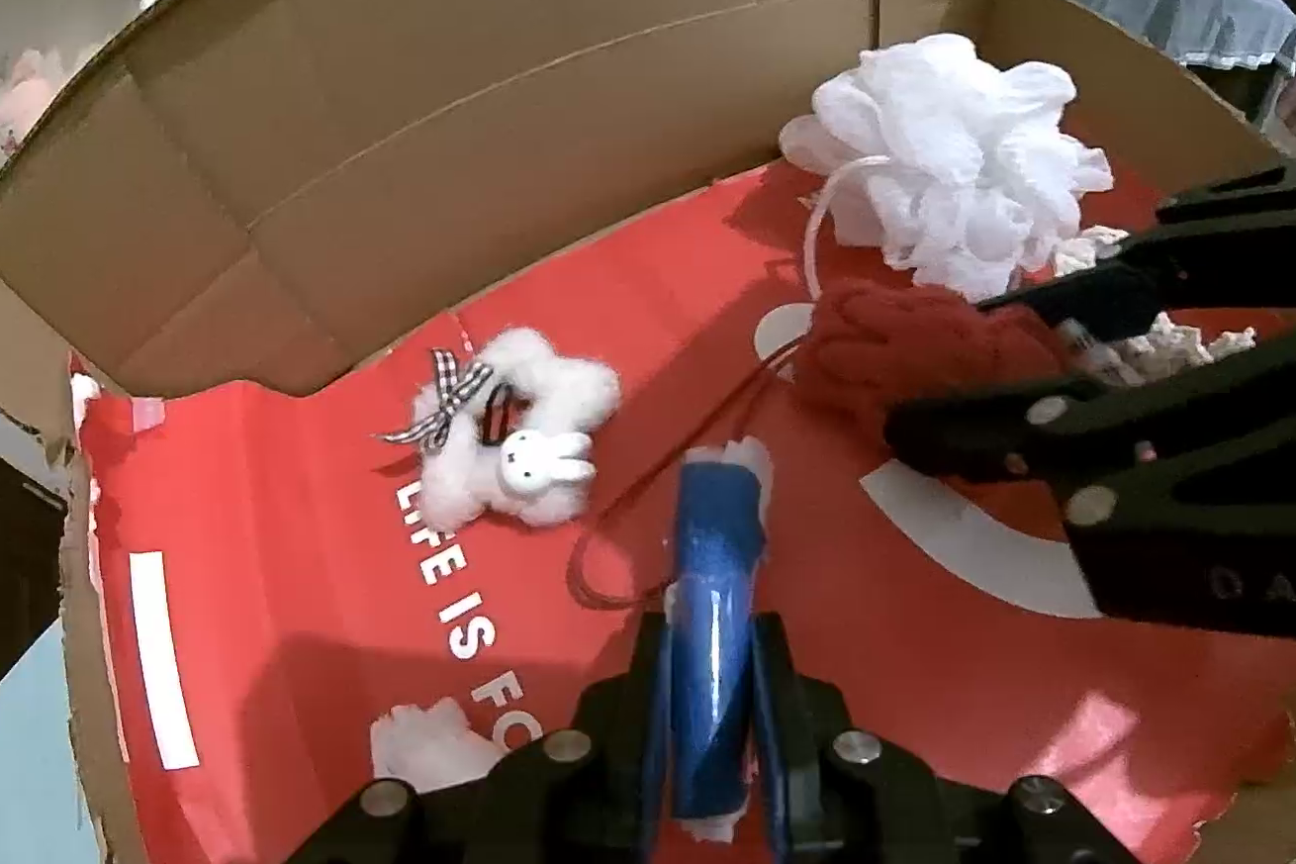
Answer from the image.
The cardboard box appears at a camera distance of 12.8 centimetres.
The true width of the blue soft roll is 1.6 centimetres.
